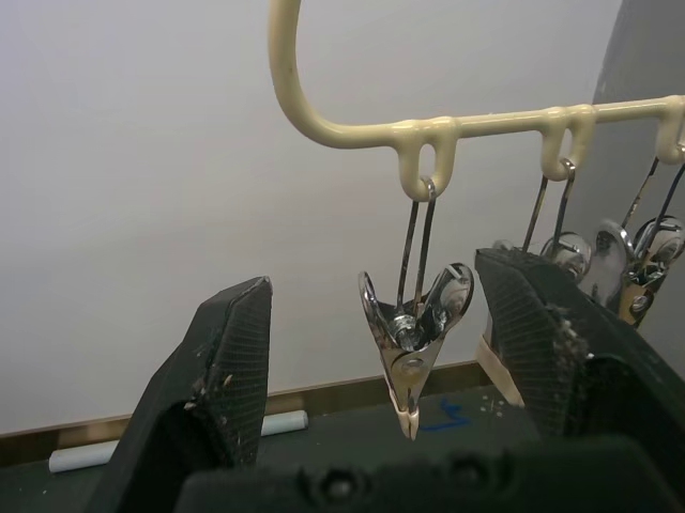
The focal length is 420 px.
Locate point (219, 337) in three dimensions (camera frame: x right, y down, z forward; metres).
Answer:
(-0.022, 0.015, 0.074)

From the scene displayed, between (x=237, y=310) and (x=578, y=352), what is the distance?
0.060 m

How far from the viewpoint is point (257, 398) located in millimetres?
87

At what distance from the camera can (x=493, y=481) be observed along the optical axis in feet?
0.170

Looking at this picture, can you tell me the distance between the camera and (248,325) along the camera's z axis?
0.088 m

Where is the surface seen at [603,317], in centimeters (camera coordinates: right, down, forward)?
(4.2, 1.1, 6.8)

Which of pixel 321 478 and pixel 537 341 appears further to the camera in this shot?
pixel 537 341

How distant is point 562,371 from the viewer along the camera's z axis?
6.8 centimetres

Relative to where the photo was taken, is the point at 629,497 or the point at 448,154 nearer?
the point at 629,497

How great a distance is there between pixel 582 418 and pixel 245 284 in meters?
0.073

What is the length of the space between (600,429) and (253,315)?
2.64 inches

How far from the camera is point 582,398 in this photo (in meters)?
0.066

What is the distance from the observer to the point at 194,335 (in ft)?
0.248

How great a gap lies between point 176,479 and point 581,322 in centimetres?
6.8

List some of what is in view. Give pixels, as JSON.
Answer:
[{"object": "end clip", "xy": [411, 331]}]

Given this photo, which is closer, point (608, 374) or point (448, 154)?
point (608, 374)

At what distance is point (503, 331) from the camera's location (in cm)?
9.4

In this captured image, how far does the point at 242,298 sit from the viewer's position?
88 millimetres
